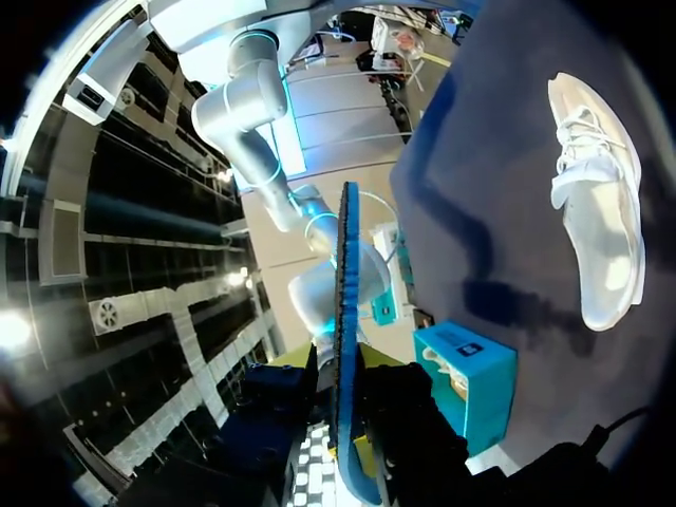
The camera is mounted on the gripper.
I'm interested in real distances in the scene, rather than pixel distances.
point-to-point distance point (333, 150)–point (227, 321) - 5.39 metres
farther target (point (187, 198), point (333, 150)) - point (187, 198)
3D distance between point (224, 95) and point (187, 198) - 5.57 metres
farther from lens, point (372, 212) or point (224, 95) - point (372, 212)
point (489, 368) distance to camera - 0.33 metres
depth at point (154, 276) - 3.37 metres
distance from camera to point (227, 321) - 5.54 metres
